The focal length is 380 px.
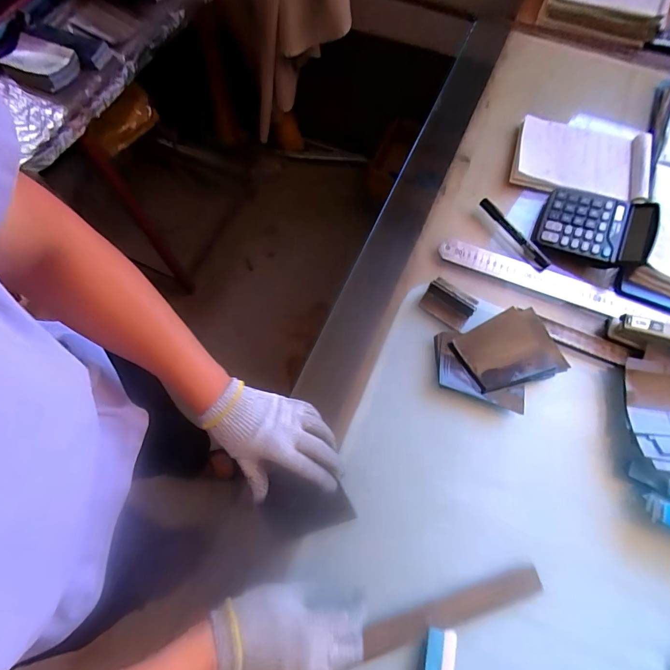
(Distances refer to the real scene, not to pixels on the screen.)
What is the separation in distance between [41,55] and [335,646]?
1.126 meters

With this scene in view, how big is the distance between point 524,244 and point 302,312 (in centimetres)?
103.3

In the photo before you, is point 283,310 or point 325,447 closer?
point 325,447

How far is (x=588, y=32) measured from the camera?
2.902 ft

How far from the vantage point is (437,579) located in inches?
16.89

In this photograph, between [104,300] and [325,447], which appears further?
[325,447]

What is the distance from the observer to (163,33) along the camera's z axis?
0.881 m

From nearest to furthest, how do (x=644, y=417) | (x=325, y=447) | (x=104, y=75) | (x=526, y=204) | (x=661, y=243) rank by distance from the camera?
(x=325, y=447)
(x=644, y=417)
(x=661, y=243)
(x=526, y=204)
(x=104, y=75)

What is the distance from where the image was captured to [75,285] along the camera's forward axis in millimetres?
313

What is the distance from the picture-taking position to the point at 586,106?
81.9 centimetres

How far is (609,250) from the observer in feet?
1.908

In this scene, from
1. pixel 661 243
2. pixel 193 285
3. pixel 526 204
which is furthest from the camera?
pixel 193 285

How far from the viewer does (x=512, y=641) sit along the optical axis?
41.8 centimetres

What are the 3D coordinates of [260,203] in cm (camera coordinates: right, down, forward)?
(-31.5, -54.6, 158.8)

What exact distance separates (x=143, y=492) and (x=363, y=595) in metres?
0.562

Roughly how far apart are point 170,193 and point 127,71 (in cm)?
72.2

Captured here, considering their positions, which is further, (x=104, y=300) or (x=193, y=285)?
(x=193, y=285)

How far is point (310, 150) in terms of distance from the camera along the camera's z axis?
169.5 cm

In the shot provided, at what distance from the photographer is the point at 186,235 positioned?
1.586m

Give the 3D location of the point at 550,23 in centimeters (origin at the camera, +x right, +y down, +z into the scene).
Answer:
(48.7, -70.3, 89.2)

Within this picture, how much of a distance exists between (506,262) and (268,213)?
1.133 metres

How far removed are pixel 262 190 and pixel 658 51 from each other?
48.76 inches

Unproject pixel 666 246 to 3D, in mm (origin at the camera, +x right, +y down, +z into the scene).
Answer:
(485, -129, 573)
